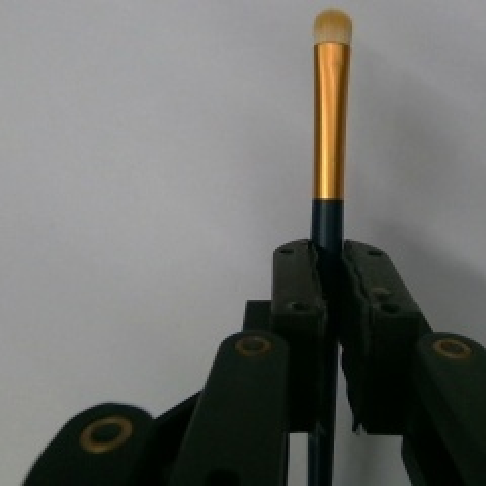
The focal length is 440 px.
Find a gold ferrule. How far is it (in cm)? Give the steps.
Position in the image: (329, 51)
Edges: (332, 43), (332, 199)
Size in the image = 199 − 43 = 156 px
Actual size ≈ 2.9 cm
Depth = focal length × actual size / size in the image = 440 × 2.9 / 156 = 8.2 cm
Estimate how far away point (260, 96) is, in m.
0.145
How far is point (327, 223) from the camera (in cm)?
8.8
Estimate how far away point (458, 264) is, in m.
0.128
